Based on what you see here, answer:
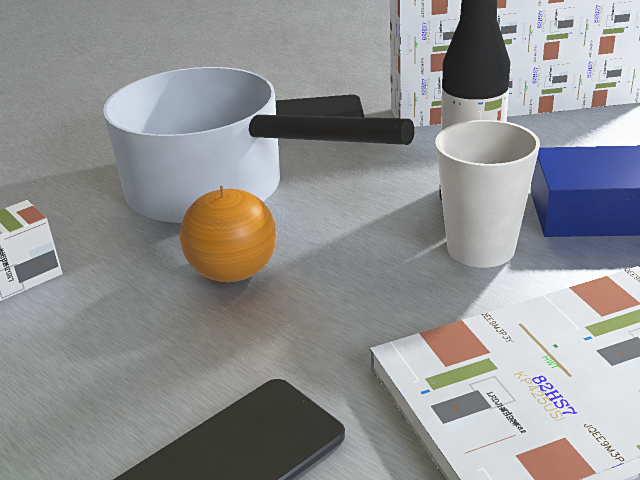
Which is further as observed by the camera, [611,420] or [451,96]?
[451,96]

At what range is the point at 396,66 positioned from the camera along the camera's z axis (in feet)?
3.027

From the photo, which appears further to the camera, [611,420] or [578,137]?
[578,137]

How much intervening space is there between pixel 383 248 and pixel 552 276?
149 mm

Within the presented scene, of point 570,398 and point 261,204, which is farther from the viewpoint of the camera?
point 261,204

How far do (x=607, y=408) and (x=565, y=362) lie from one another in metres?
0.048

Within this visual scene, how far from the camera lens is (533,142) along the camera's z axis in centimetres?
67.1

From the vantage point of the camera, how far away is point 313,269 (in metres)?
0.715

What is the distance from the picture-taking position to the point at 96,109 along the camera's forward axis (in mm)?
1043

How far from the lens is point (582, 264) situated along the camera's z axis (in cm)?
69.7

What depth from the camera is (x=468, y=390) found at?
0.550 m

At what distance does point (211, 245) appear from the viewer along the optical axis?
660 mm

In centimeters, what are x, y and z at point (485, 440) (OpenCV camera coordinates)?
(10.4, 12.6, 51.2)

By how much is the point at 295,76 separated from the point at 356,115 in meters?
0.173

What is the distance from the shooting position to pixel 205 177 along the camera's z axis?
767 mm

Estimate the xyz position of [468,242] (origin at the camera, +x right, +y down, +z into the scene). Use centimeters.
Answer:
(12.6, 0.2, 69.0)

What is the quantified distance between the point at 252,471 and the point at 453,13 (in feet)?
1.845

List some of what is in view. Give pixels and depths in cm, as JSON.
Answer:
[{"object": "pot", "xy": [219, 153], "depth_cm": 75.9}]
